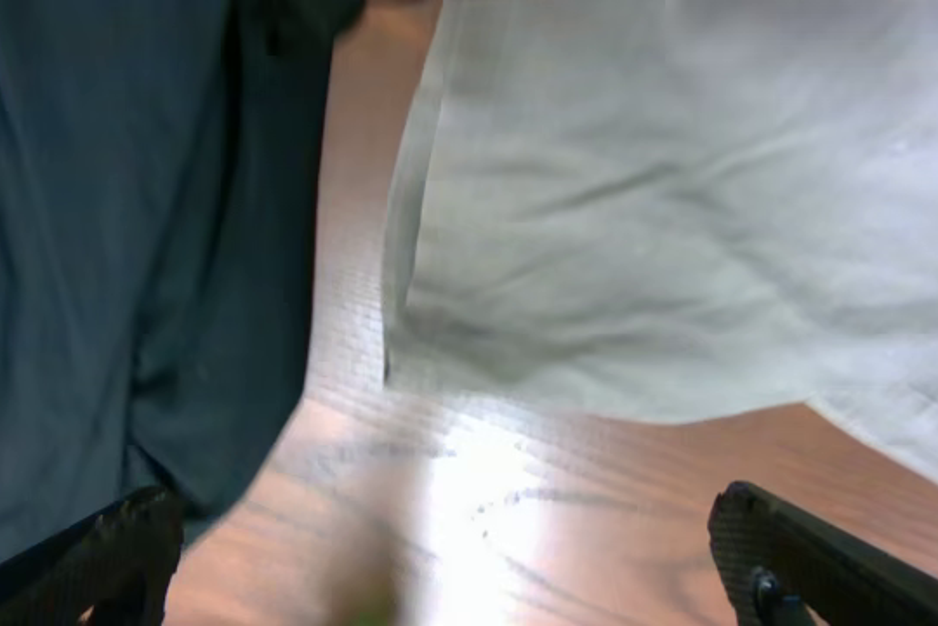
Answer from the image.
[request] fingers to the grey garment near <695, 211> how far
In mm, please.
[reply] 194 mm.
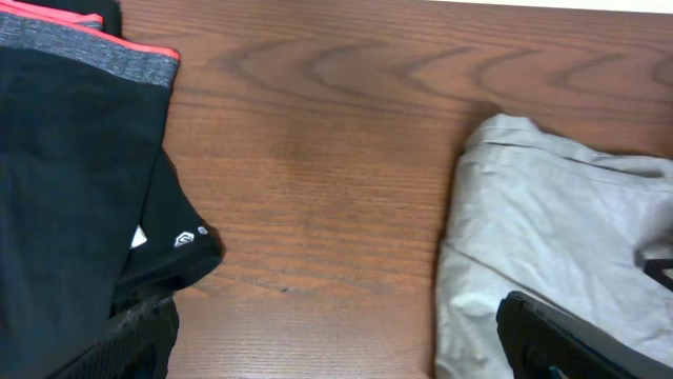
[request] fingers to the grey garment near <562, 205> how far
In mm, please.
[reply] 359 mm.
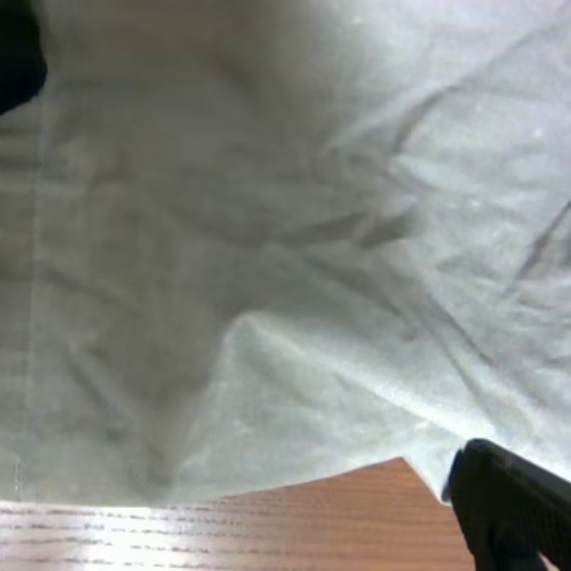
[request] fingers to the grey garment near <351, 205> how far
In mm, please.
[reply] 144 mm.
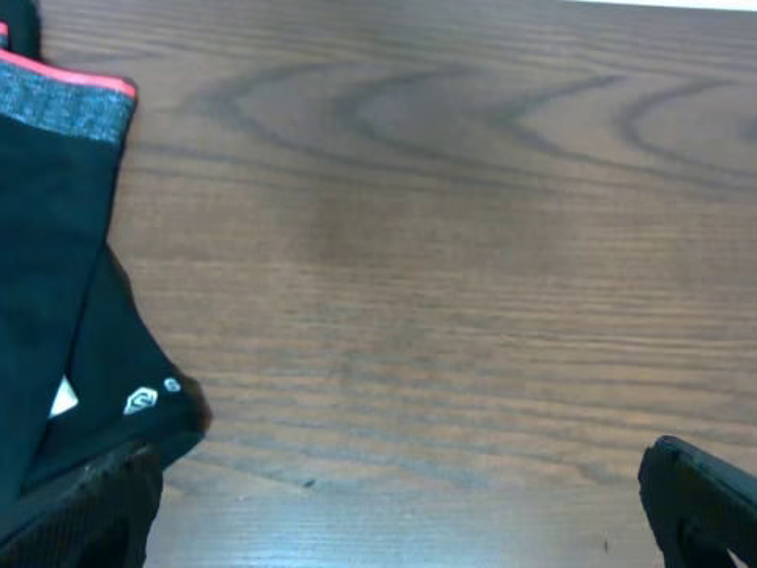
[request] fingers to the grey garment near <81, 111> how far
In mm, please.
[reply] 341 mm.
